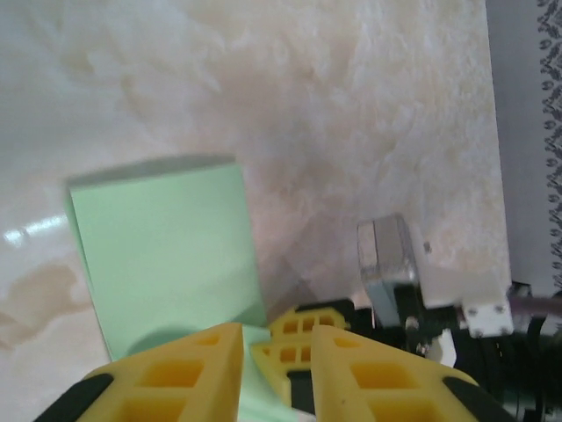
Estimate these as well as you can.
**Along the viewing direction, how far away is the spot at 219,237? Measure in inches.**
I'd estimate 8.2 inches.

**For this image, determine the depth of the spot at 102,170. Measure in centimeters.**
That's 16.6 centimeters.

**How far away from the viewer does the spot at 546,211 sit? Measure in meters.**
Looks like 0.566 meters.

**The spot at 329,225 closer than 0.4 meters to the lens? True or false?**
True

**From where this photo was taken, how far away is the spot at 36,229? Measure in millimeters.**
150 millimeters from the camera.

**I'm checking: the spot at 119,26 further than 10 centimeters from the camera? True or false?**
True

